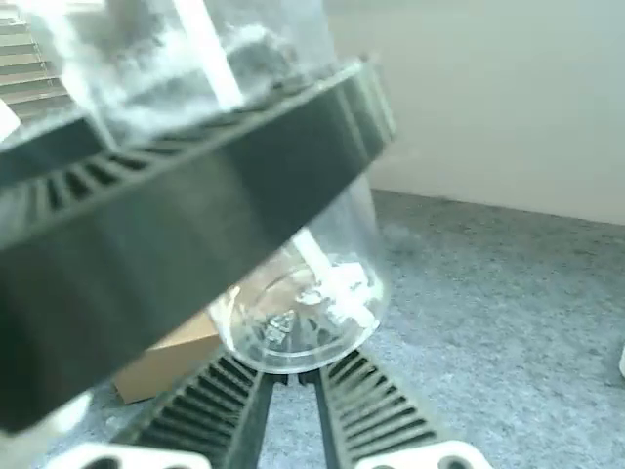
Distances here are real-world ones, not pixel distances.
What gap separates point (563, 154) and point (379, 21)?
0.229 meters

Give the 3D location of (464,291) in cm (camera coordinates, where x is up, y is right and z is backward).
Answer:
(-4.6, 11.3, -35.4)

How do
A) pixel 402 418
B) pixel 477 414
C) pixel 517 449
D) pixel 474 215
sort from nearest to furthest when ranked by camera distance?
1. pixel 402 418
2. pixel 517 449
3. pixel 477 414
4. pixel 474 215

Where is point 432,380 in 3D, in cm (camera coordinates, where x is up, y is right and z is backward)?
(-9.2, 6.8, -27.8)

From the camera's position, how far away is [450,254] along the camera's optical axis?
0.406 m

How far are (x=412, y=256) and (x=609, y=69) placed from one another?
0.224 meters

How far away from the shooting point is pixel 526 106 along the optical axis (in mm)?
416

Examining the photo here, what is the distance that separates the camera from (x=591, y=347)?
11.18 inches

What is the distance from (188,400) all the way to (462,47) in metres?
0.431

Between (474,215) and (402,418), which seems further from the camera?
(474,215)

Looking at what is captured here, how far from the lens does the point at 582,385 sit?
0.259 meters

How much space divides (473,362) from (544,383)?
42mm

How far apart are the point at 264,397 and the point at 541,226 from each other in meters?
0.396

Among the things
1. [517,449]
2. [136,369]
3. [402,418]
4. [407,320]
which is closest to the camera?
[402,418]

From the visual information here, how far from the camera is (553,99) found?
399 mm

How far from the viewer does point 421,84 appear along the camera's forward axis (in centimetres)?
47.0

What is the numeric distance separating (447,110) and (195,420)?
44.3 centimetres

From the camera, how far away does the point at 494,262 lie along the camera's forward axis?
1.264ft

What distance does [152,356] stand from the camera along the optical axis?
0.279 m

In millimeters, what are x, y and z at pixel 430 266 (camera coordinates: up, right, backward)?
(-28, 95, -394)

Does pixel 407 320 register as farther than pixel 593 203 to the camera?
No

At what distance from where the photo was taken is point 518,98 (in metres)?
0.417
